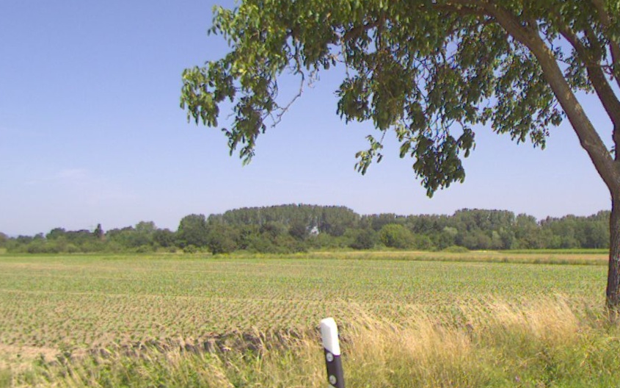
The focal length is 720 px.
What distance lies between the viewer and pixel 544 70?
10719 millimetres

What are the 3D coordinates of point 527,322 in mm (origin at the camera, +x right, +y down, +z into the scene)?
(2991, 1693, 9632)

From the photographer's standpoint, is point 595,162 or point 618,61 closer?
point 618,61

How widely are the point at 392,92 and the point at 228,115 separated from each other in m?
2.32

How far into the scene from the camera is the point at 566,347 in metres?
7.84

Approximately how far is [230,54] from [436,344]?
12.6ft

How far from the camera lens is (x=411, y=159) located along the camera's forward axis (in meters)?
12.0

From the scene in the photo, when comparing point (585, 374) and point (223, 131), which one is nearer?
point (585, 374)

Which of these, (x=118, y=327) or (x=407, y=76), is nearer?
(x=407, y=76)

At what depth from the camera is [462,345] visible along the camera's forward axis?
24.2 ft

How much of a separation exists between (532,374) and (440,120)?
5079 millimetres

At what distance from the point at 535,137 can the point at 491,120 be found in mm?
5159

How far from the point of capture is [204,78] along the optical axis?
8.82 metres

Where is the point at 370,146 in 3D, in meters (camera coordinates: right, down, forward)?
(0.81, -0.60, 9.45)

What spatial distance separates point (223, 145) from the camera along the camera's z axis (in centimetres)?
1024

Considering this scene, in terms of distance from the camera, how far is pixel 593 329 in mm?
8828

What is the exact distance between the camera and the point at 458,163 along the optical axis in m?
11.7

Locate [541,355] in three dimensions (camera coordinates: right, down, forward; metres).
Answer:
(2.71, 1.81, 8.20)

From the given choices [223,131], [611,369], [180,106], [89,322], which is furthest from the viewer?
[89,322]

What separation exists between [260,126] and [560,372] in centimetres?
457

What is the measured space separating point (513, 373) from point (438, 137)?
14.4ft

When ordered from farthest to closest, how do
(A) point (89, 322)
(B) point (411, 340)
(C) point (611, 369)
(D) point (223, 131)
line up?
(A) point (89, 322) → (D) point (223, 131) → (C) point (611, 369) → (B) point (411, 340)

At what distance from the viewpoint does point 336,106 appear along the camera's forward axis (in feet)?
40.4
